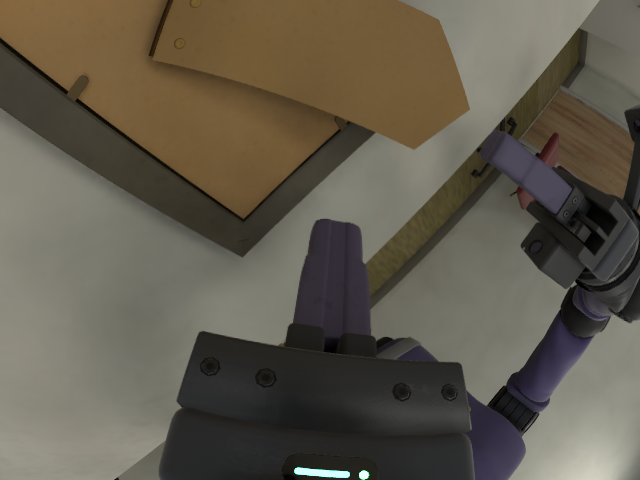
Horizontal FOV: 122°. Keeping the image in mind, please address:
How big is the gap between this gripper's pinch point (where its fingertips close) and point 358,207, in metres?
0.078

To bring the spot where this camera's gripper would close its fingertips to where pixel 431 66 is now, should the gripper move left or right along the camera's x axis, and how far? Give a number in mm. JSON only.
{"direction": "right", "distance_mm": 38}

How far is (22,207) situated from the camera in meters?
0.080

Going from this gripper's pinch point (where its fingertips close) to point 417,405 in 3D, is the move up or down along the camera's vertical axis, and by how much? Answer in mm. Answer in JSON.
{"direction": "down", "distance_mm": 40}

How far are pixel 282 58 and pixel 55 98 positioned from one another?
0.250ft

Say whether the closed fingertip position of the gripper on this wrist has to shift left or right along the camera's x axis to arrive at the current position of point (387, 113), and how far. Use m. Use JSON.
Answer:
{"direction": "right", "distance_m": 0.020}

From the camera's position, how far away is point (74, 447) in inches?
8.25

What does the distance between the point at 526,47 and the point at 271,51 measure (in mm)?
247

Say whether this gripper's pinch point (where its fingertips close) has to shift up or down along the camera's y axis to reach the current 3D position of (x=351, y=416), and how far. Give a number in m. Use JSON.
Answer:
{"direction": "down", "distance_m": 0.040}

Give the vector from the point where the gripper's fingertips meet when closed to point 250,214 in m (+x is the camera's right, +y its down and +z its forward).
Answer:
(-0.040, -0.010, 0.011)

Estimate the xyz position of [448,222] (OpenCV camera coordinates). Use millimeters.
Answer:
(992, -135, 2177)

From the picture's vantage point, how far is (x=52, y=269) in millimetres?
104

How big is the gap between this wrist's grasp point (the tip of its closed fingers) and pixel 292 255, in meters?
0.073

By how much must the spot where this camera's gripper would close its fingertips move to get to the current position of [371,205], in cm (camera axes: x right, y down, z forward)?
(3.0, -2.2, 7.9)

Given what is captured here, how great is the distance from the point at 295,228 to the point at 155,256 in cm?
8.4

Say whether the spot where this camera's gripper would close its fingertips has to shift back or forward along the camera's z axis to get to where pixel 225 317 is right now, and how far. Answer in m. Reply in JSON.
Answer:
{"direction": "forward", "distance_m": 0.073}

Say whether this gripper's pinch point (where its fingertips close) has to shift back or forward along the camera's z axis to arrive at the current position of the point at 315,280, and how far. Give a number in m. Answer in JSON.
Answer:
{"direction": "back", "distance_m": 0.033}

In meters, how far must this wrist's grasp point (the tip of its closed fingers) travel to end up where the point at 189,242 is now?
0.075

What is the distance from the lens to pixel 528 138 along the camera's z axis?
2.019 metres

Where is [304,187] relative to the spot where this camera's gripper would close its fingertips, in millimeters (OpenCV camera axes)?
(-14, -24, 16)
